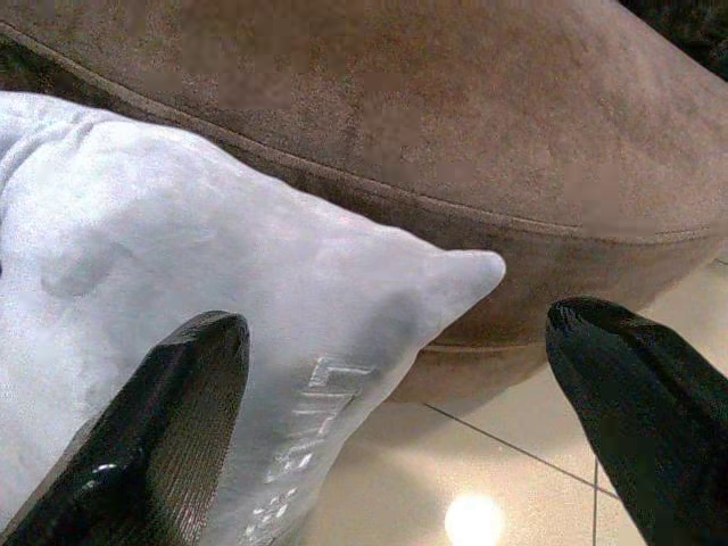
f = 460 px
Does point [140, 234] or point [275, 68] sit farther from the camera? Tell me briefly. It would be point [275, 68].
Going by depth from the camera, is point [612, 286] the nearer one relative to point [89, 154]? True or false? False.
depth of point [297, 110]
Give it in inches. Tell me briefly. Its depth is about 8.7 inches.
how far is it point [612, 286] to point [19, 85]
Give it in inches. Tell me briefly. Roughly 14.9 inches in a straight line.
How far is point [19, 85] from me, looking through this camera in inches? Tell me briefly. Depth: 10.0 inches.
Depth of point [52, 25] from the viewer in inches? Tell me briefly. Estimated at 9.2 inches.
